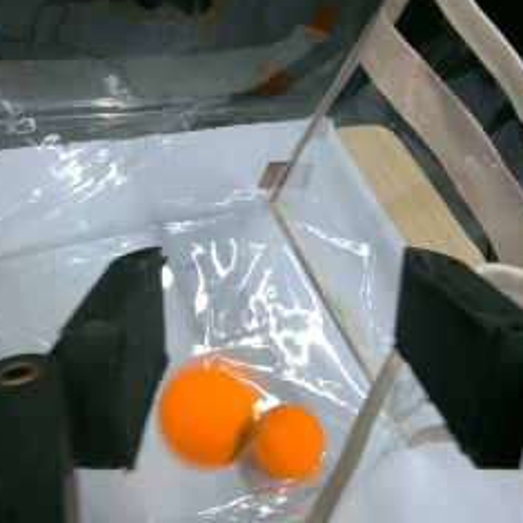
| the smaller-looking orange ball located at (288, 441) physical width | 4 centimetres |
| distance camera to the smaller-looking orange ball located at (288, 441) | 26 centimetres |
